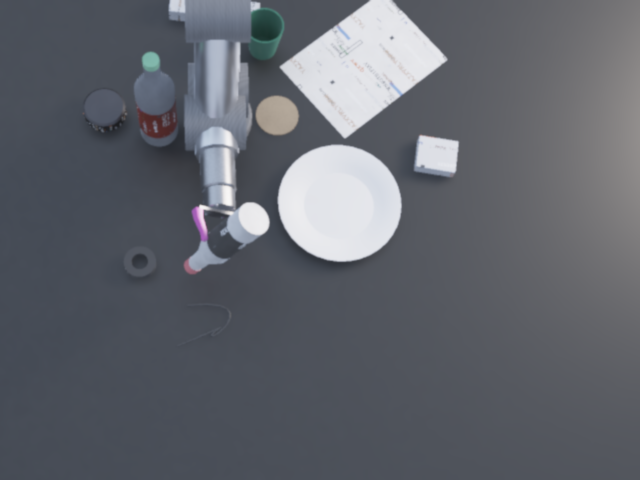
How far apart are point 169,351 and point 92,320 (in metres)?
0.160

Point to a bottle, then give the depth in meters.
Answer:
[229,237], 1.848 meters

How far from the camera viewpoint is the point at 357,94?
224.1 centimetres

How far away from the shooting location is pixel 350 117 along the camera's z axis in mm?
2223

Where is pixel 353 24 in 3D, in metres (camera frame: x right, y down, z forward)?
(0.073, -0.466, 2.293)

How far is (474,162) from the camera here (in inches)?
87.27

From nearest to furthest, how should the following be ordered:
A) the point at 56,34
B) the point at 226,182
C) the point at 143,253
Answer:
the point at 226,182 → the point at 143,253 → the point at 56,34

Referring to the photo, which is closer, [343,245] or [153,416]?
[153,416]

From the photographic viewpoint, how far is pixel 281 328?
6.779 feet

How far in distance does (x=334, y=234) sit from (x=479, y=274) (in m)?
0.304

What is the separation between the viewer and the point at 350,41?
2.279 metres

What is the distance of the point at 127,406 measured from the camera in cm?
199.1

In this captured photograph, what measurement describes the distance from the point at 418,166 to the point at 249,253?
391 millimetres

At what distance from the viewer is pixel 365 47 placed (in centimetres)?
227.8

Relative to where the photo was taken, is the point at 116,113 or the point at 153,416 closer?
the point at 153,416

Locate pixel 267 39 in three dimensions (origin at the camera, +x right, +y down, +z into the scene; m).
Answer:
(-0.112, -0.427, 2.258)

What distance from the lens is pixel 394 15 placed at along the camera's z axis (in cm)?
231.0

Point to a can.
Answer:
[104,109]

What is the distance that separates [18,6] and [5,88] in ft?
0.630
